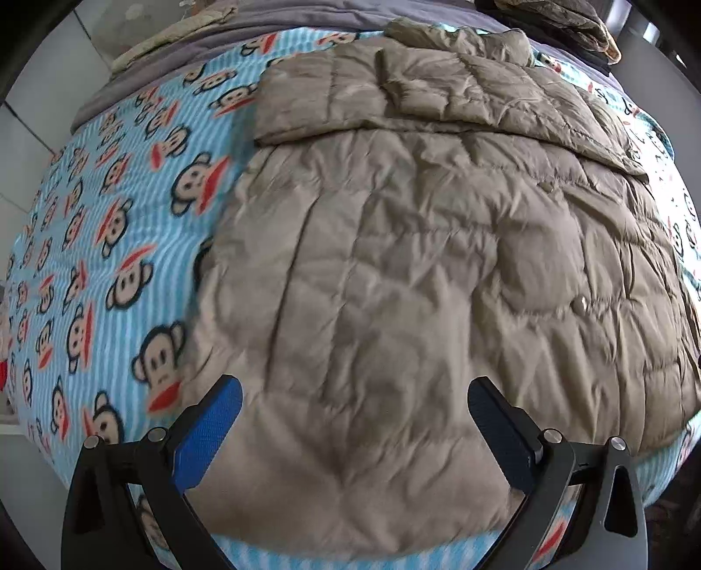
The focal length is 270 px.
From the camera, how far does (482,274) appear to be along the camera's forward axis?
0.160 m

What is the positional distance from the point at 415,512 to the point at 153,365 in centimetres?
22.6

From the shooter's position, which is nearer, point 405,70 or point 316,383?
point 316,383

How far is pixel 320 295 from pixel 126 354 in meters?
0.201

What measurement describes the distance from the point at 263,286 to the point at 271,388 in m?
0.063

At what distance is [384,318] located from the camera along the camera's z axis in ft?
0.512

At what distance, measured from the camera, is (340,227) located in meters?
0.179

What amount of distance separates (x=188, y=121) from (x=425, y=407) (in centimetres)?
43.2

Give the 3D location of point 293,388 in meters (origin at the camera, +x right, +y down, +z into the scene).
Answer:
(-0.034, 0.054, 0.148)

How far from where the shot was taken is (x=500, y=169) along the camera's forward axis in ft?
0.611

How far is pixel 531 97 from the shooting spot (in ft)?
0.613

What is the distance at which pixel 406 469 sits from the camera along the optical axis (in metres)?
0.123

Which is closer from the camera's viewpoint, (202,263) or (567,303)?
(567,303)

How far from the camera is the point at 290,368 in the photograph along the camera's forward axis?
0.499ft

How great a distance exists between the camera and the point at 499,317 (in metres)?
0.151

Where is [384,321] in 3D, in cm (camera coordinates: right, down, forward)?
(1.8, 1.5, 15.6)

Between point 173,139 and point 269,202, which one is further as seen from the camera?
point 173,139
